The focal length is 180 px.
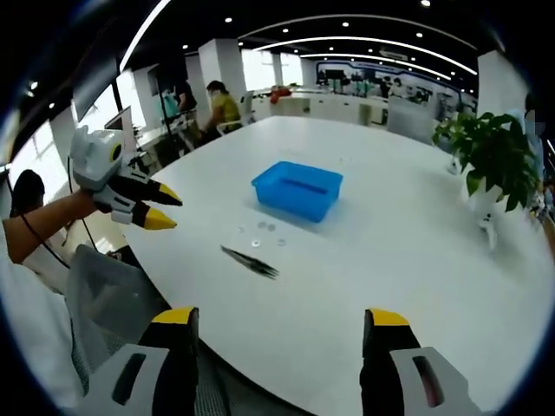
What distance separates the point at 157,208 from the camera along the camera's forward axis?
45.6cm

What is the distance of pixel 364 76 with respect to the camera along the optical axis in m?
3.51

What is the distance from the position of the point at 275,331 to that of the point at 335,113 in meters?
2.85

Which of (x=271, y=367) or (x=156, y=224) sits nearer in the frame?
(x=271, y=367)

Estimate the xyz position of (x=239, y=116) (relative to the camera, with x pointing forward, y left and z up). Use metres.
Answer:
(1.911, 0.482, 1.275)

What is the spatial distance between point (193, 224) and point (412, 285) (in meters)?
0.45

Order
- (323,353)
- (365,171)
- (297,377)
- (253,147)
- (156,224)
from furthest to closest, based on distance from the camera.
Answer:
1. (253,147)
2. (365,171)
3. (156,224)
4. (323,353)
5. (297,377)

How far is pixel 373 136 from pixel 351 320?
83.5 cm

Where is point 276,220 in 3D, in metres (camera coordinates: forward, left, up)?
(0.368, 0.007, 0.003)

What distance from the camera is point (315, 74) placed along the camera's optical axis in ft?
15.76

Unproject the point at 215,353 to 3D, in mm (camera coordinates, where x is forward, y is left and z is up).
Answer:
(191, 87, -177)

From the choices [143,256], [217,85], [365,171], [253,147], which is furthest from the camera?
[217,85]

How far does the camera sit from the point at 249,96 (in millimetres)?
1748

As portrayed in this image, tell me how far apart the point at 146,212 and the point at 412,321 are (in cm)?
40.0

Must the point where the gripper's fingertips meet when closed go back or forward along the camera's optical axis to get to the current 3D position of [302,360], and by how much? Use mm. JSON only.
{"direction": "forward", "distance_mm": 54}

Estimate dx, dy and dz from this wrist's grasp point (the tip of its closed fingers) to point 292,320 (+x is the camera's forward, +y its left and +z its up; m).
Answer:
(0.096, -0.013, -0.070)

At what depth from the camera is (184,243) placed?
13.54 inches

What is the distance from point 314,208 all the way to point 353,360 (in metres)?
0.26

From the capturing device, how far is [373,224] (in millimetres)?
333

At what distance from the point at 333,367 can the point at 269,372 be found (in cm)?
7.9

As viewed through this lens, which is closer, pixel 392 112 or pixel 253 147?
pixel 253 147

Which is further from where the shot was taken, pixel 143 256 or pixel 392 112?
pixel 392 112

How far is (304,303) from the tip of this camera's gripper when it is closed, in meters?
0.13

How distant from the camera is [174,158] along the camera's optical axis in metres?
2.34

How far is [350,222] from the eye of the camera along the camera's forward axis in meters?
0.34

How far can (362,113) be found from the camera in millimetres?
2252

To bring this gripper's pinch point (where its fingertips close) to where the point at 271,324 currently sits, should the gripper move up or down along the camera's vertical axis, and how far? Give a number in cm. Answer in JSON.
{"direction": "down", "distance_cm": 7.6}
